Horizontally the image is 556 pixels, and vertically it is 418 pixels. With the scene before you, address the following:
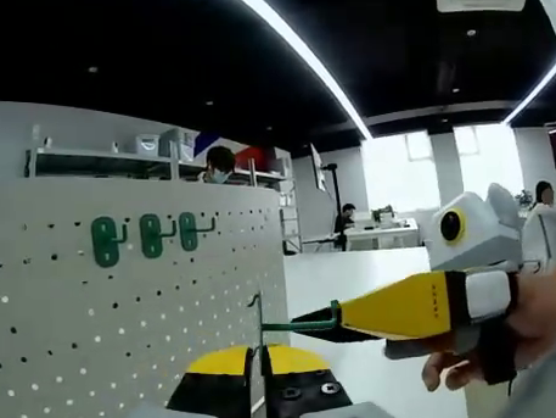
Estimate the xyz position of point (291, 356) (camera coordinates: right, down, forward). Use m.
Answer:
(0.006, 0.057, 0.089)

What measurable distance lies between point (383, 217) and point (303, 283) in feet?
9.99

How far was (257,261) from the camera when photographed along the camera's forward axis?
0.39 m

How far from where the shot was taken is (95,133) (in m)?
2.25

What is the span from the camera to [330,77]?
2.75 meters

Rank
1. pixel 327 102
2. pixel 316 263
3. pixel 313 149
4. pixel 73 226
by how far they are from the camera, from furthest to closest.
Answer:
pixel 327 102 > pixel 313 149 > pixel 316 263 > pixel 73 226

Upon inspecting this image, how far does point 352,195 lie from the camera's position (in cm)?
550.9

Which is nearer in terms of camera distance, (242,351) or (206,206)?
(242,351)

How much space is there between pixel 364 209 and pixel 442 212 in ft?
17.97

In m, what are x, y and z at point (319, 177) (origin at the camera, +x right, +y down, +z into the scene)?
(0.350, -0.267, 2.149)

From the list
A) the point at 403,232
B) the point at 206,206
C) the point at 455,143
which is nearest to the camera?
the point at 206,206

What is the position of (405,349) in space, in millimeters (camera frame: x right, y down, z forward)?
(86, 88, 134)

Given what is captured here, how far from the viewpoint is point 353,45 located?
2.67 m

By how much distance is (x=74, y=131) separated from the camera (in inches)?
79.33

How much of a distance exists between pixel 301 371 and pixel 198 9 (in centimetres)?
258.9

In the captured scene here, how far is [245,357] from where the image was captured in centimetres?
9.1

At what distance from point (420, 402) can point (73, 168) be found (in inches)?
110.63

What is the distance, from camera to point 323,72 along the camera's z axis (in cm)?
261.4

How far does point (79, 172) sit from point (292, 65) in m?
2.81

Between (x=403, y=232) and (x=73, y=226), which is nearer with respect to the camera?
(x=73, y=226)

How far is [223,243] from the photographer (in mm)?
330

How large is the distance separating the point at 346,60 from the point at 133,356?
369.3cm

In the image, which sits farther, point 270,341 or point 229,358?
point 270,341
